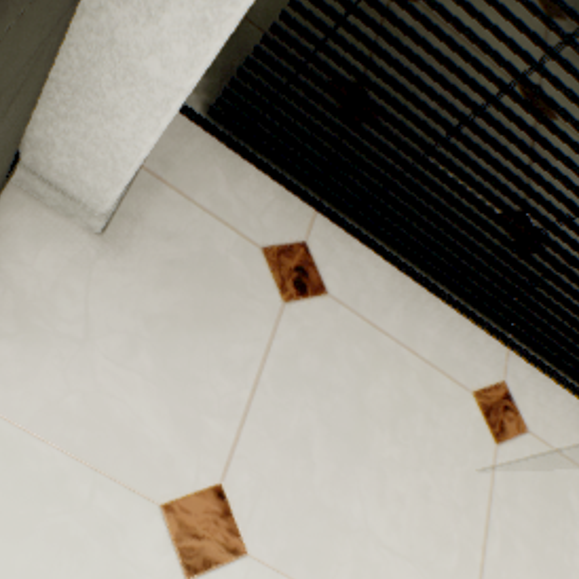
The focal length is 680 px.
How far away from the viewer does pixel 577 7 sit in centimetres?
372

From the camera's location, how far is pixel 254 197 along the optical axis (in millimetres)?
1870

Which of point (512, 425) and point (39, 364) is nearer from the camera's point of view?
point (39, 364)

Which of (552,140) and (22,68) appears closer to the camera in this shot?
(22,68)

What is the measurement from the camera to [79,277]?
144 cm

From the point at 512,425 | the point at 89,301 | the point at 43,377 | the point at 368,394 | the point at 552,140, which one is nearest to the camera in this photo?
the point at 43,377

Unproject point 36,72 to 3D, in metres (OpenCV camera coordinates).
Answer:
(-0.37, -0.31, 0.97)

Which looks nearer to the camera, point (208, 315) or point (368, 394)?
point (208, 315)

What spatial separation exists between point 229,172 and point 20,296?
725mm

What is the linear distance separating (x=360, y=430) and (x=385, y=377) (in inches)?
7.6

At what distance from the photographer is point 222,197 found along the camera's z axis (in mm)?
1801

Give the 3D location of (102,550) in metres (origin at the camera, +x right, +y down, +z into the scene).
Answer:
(-0.36, 0.50, 1.20)

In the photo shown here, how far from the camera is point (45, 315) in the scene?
4.42ft

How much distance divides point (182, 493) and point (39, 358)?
1.35 feet

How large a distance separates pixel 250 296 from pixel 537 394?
1.02 metres

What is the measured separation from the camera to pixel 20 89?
0.91 m

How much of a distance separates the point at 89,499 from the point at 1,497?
0.57ft

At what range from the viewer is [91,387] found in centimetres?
134

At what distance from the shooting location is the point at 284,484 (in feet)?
4.99

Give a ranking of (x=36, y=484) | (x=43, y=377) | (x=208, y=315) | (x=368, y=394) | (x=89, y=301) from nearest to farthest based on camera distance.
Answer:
(x=36, y=484), (x=43, y=377), (x=89, y=301), (x=208, y=315), (x=368, y=394)

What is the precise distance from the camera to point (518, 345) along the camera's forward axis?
2.27 meters

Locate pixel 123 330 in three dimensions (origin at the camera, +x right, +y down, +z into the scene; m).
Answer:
(-0.37, 0.09, 1.45)

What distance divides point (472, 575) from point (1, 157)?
1.47 m
